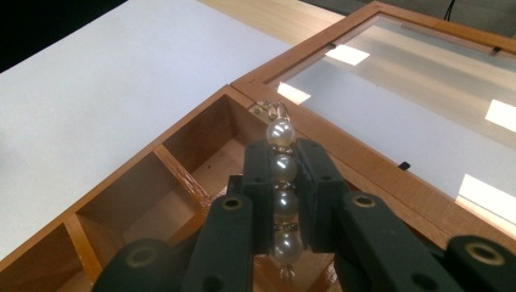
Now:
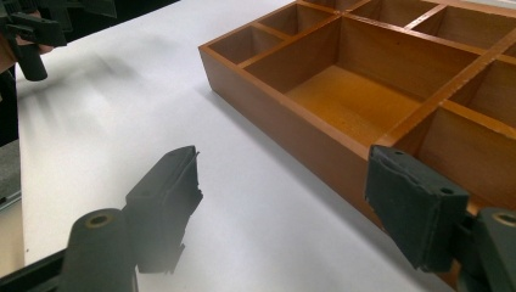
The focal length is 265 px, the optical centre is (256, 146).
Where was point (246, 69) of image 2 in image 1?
out of view
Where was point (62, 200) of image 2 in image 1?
out of view
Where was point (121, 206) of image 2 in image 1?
out of view
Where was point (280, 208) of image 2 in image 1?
out of view
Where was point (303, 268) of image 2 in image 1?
out of view
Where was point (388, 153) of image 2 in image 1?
on the gripper
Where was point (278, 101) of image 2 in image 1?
out of view
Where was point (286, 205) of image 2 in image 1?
out of view
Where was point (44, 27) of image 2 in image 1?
out of view
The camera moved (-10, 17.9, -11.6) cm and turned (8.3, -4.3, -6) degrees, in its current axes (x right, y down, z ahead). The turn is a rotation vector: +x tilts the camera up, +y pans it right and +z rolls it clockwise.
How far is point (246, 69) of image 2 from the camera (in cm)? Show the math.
Match in image 1: out of view, so can't triangulate
Depth ≈ 21.7 cm
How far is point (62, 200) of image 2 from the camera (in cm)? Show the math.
Match in image 1: out of view, so can't triangulate
Depth ≈ 21.6 cm
